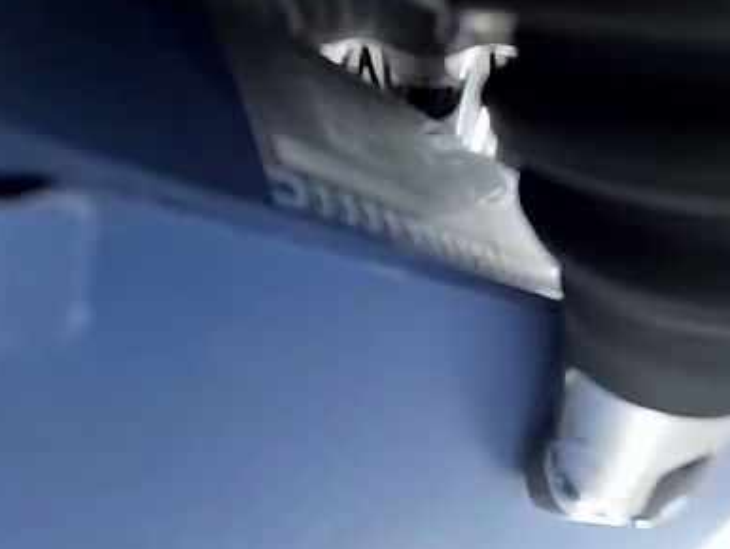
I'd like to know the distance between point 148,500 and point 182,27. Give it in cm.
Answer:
4.2 centimetres
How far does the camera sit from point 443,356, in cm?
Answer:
5.5 centimetres
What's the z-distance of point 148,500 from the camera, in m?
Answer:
0.048 metres
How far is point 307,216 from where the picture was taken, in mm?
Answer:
46 millimetres
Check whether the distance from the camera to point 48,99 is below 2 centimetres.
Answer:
No
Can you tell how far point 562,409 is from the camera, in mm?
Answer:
60 millimetres
